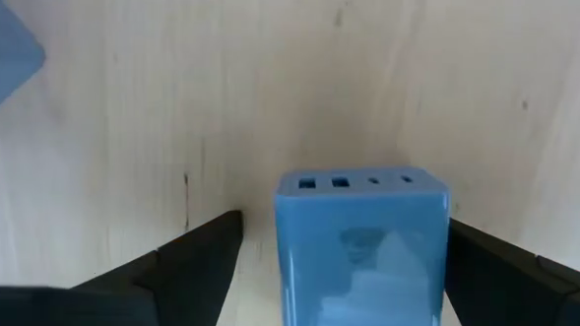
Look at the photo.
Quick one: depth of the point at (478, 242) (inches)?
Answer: Approximately 3.1 in
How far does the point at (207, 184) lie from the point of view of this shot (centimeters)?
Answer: Approximately 9.3 cm
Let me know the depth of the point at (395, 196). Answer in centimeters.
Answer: Approximately 7.2 cm
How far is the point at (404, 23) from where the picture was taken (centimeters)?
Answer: Approximately 7.9 cm
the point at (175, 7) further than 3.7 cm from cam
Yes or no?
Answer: Yes
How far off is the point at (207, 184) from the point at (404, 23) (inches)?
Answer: Approximately 2.7 in
